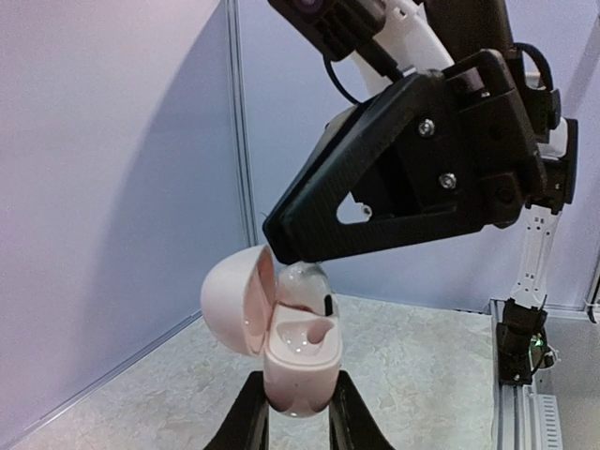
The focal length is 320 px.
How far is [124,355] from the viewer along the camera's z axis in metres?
0.615

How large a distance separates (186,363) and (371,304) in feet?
1.559

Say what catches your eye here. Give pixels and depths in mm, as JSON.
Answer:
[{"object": "pink charging case", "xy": [300, 352], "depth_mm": 75}, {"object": "pale earbud", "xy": [302, 284], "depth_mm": 96}]

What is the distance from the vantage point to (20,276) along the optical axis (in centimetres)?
41.1

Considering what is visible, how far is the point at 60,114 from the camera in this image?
45.8 cm

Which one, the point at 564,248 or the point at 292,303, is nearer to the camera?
the point at 292,303

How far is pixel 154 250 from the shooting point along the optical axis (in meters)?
0.697

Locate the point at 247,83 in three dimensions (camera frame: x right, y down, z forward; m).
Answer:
(-0.149, -0.407, 0.885)

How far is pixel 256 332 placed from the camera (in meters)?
0.079

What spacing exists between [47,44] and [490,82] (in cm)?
66.7

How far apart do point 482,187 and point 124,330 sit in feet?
2.416

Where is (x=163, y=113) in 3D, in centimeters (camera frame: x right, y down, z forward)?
(-31.6, -25.3, 68.4)

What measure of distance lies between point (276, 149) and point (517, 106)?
0.834 meters

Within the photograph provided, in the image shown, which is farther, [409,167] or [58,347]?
[58,347]

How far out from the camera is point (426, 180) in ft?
0.368

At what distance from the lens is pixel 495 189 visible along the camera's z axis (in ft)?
0.347

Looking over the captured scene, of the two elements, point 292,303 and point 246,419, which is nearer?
point 246,419

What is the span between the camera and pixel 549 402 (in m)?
0.376
